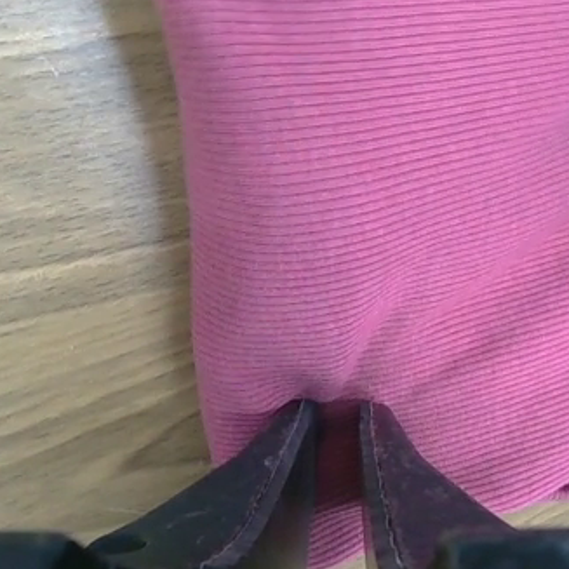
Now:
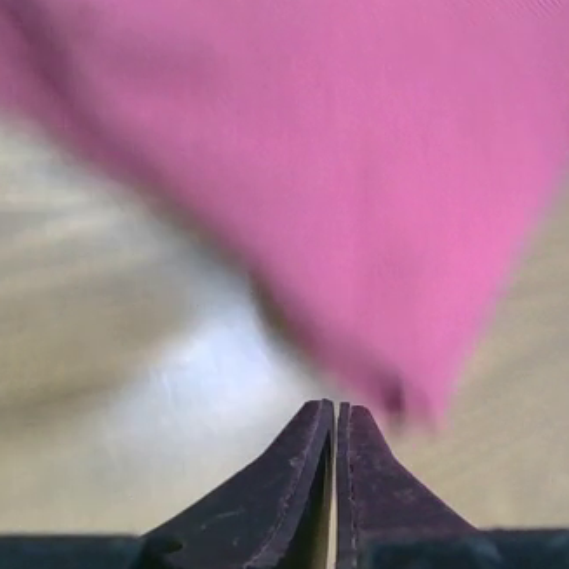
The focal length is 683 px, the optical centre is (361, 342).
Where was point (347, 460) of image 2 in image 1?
on the gripper
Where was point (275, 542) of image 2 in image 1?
on the gripper
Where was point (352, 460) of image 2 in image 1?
on the gripper
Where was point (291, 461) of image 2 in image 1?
on the gripper
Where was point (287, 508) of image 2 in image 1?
on the gripper
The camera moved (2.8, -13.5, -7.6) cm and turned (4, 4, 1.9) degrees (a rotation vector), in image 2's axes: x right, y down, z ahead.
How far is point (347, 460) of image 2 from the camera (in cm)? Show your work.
In image 1: it moves with the camera, so can't triangulate
Depth by eye ≈ 10.4 cm
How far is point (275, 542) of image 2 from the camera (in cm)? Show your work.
In image 1: it moves with the camera, so can't triangulate
Depth by eye ≈ 7.4 cm
